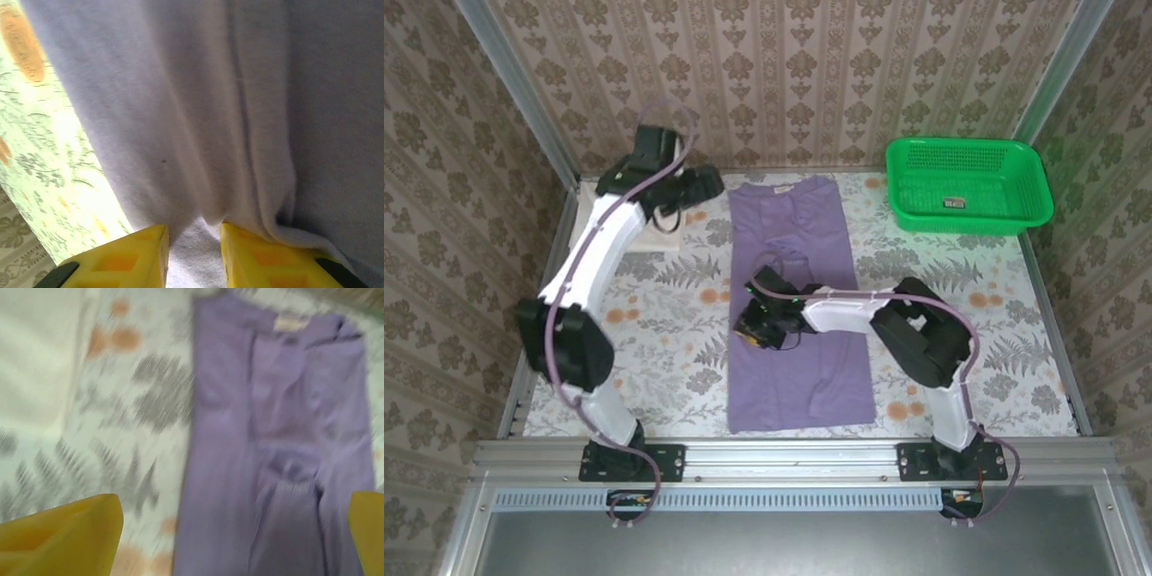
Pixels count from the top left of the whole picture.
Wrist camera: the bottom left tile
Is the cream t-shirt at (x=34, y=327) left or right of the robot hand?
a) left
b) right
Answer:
a
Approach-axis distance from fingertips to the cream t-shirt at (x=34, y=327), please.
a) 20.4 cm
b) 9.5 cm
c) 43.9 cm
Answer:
a
